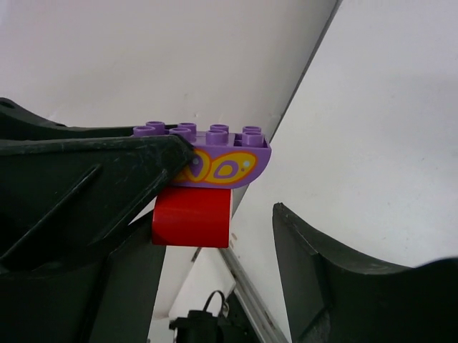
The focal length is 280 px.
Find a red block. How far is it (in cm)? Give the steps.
Location: (191, 217)
Opposite edges: (153, 215), (230, 218)
Apparent size = √((230 − 153)² + (218 − 215)²) = 77 px
Real size ≈ 3.1 cm
Distance from the camera = focal length × real size ÷ apparent size = 280 × 3.1 ÷ 77 = 11.3 cm
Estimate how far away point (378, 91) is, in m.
0.436
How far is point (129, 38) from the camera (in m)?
0.559
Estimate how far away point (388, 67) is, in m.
0.436
